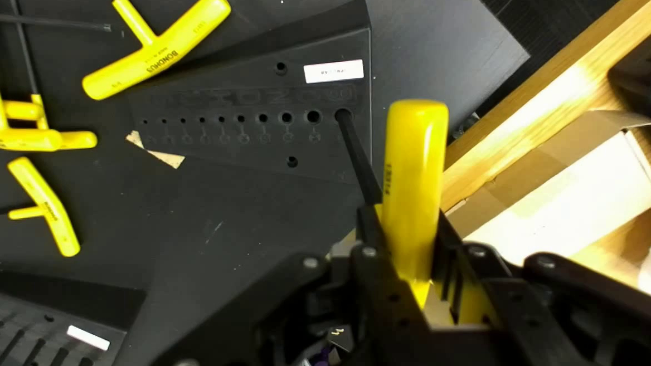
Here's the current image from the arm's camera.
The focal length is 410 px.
Query: How far does the spot at [523, 60] lie from the point of view of this shot?
Result: 340 mm.
Query: Find the real distance, not the image one, between the spot at [150, 300] and the spot at [555, 159].
Result: 423 mm.
Query: What's the camera depth reading for the spot at [597, 349]?
Result: 107 mm.
